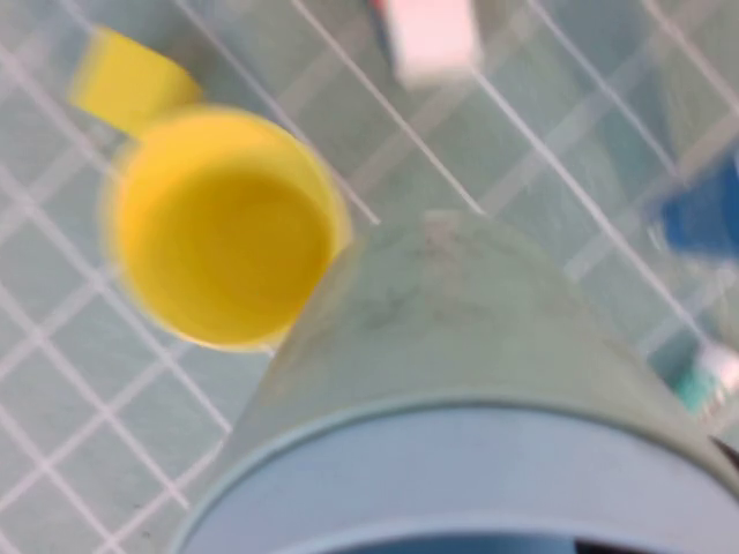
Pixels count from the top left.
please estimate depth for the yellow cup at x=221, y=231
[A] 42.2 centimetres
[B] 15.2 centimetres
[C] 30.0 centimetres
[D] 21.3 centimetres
C
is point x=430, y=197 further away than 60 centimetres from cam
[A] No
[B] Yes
A
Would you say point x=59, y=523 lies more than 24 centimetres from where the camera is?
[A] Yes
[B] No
A
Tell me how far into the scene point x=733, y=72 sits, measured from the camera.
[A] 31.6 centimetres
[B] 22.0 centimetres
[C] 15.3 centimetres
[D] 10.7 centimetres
A
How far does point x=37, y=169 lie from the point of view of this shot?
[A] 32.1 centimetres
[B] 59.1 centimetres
A
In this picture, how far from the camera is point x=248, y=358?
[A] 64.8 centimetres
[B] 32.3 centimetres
B
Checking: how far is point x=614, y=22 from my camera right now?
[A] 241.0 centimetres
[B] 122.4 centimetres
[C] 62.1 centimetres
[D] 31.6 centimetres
D
